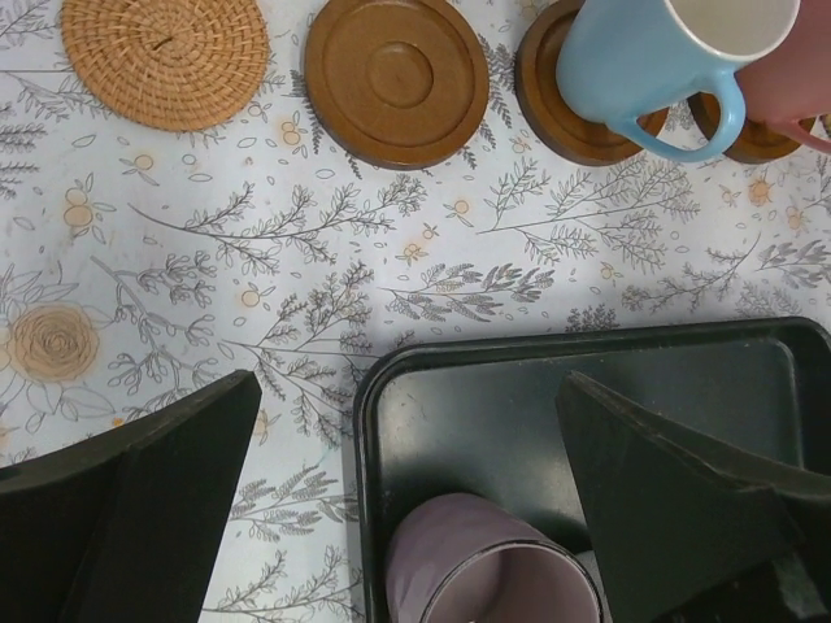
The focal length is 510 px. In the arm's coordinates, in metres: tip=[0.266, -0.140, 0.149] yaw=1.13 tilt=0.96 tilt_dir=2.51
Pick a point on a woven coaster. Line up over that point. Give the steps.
Woven coaster: pixel (174, 65)
Where the gripper would land: (344, 365)
Offset right in the picture ≈ -0.092 m
Offset up in the picture ≈ 0.158 m
Picture right, in the arm's axes = (cos(yaw), sin(yaw)) = (cos(1.13), sin(1.13)) = (0.427, 0.904)
Picture up, in the arm's axes = (-sin(yaw), cos(yaw)) = (-0.904, 0.427)
Move = offset right * picture right + offset up * picture up = -0.092 * (0.427, 0.904) + 0.158 * (-0.904, 0.427) = (-0.182, -0.016) m
Target = tip + move = (0.266, -0.140) + (-0.182, -0.016) = (0.084, -0.156) m
Distance to move = sqrt((-0.182)^2 + (-0.016)^2) = 0.183 m
Already lined up (within 0.02 m)? 0.183 >= 0.02, so no
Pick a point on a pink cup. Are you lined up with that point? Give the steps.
Pink cup: pixel (465, 563)
Where the gripper would land: (344, 365)
Offset right in the picture ≈ 0.041 m
Offset up in the picture ≈ -0.079 m
Picture right, in the arm's axes = (cos(yaw), sin(yaw)) = (cos(1.13), sin(1.13)) = (0.427, 0.904)
Picture up, in the arm's axes = (-sin(yaw), cos(yaw)) = (-0.904, 0.427)
Move = offset right * picture right + offset up * picture up = 0.041 * (0.427, 0.904) + (-0.079) * (-0.904, 0.427) = (0.089, 0.003) m
Target = tip + move = (0.266, -0.140) + (0.089, 0.003) = (0.355, -0.137) m
Distance to move = sqrt(0.089^2 + 0.003^2) = 0.089 m
Lined up (within 0.02 m)? 0.089 >= 0.02, so no
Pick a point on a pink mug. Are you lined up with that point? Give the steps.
Pink mug: pixel (786, 87)
Where the gripper would land: (344, 365)
Offset right in the picture ≈ 0.265 m
Offset up in the picture ≈ 0.174 m
Picture right, in the arm's axes = (cos(yaw), sin(yaw)) = (cos(1.13), sin(1.13)) = (0.427, 0.904)
Picture up, in the arm's axes = (-sin(yaw), cos(yaw)) = (-0.904, 0.427)
Move = offset right * picture right + offset up * picture up = 0.265 * (0.427, 0.904) + 0.174 * (-0.904, 0.427) = (-0.044, 0.314) m
Target = tip + move = (0.266, -0.140) + (-0.044, 0.314) = (0.222, 0.174) m
Distance to move = sqrt((-0.044)^2 + 0.314^2) = 0.317 m
Lined up (within 0.02 m)? 0.317 >= 0.02, so no
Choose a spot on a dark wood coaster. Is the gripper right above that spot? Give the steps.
Dark wood coaster: pixel (396, 68)
Where the gripper would land: (344, 365)
Offset right in the picture ≈ 0.027 m
Offset up in the picture ≈ 0.173 m
Picture right, in the arm's axes = (cos(yaw), sin(yaw)) = (cos(1.13), sin(1.13)) = (0.427, 0.904)
Picture up, in the arm's axes = (-sin(yaw), cos(yaw)) = (-0.904, 0.427)
Move = offset right * picture right + offset up * picture up = 0.027 * (0.427, 0.904) + 0.173 * (-0.904, 0.427) = (-0.145, 0.098) m
Target = tip + move = (0.266, -0.140) + (-0.145, 0.098) = (0.121, -0.042) m
Distance to move = sqrt((-0.145)^2 + 0.098^2) = 0.175 m
Lined up (within 0.02 m)? 0.175 >= 0.02, so no
